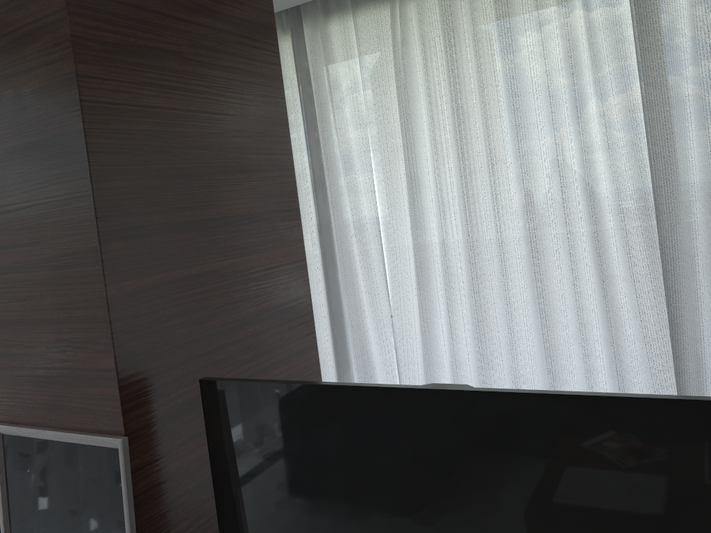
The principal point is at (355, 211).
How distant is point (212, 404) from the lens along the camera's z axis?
4.71 ft

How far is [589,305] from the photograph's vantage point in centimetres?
233

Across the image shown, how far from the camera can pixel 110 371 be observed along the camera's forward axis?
1374 mm

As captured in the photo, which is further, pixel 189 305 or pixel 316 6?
pixel 316 6

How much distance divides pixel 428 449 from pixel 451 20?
5.85 ft

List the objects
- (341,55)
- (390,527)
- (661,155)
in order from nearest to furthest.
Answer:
(390,527) < (661,155) < (341,55)

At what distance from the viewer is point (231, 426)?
1411 mm

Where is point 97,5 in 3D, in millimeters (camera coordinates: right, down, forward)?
(-599, -478, 1424)

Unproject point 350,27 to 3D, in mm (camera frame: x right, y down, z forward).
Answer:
(-23, -819, 2721)

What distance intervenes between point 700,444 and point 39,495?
148 centimetres

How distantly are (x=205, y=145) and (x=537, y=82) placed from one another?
1350 millimetres

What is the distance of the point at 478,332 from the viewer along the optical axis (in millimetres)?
2486

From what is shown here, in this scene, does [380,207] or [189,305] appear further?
[380,207]

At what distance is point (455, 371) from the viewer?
2.58m

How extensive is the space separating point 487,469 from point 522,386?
56.1 inches

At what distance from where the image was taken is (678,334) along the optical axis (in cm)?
214

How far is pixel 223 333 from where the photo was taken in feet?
5.48

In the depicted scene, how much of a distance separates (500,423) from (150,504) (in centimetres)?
84

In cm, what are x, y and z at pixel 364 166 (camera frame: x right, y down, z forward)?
(4, -20, 271)

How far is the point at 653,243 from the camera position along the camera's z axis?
2182 millimetres

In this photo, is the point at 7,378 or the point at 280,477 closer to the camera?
the point at 280,477

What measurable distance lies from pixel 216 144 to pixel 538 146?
1.29 meters

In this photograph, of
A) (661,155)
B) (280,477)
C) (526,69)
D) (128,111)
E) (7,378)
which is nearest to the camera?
(280,477)
